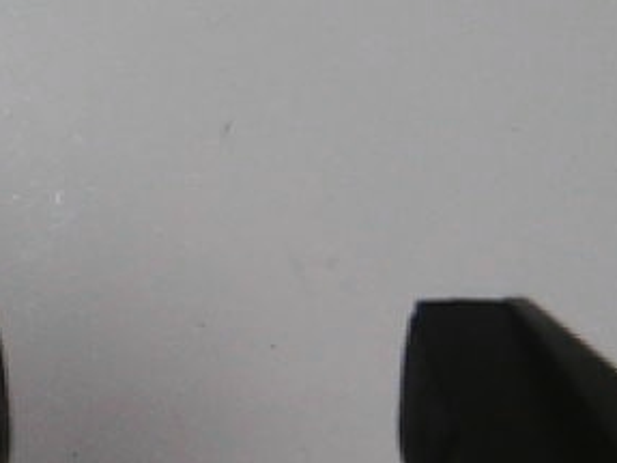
Q1. Depth of pixel (297, 412) from the viewer? (in mm)
A1. 353 mm

Q2. Pixel (233, 1) is how far from pixel (106, 349)? (in mm)
A2. 147 mm

Q3. camera to pixel (106, 349) distance pls
(in mm)
A3. 349 mm

Q4. How long would a straight line from pixel (222, 190) to pixel (478, 85) be? (in mm)
A4. 109 mm

Q5. Find the real distance, not the image one, between pixel (297, 412) and pixel (284, 48). (in mm)
A5. 137 mm

Q6. I want to know how far pixel (74, 132) is from the camera. (in mm)
A6. 377 mm

Q7. Is pixel (222, 190) more distant from the camera than 500 mm? Write 1 for yes and 0 for no.
A7. 0

